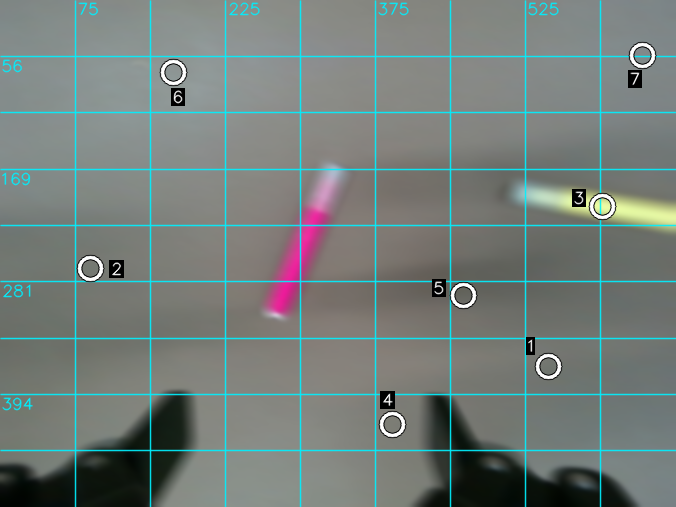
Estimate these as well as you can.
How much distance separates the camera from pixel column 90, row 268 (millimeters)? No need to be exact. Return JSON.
{"value_mm": 333}
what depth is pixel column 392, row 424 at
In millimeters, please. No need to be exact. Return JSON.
{"value_mm": 376}
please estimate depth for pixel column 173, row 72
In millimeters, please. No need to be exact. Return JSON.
{"value_mm": 286}
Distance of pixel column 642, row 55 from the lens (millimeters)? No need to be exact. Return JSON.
{"value_mm": 278}
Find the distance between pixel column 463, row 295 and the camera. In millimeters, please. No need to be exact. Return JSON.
{"value_mm": 335}
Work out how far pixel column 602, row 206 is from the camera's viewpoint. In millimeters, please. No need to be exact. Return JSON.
{"value_mm": 305}
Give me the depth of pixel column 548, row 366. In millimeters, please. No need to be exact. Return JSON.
{"value_mm": 354}
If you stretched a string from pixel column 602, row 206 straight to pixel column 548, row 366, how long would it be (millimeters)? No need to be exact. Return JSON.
{"value_mm": 143}
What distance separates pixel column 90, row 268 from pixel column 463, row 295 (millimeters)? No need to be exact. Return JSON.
{"value_mm": 306}
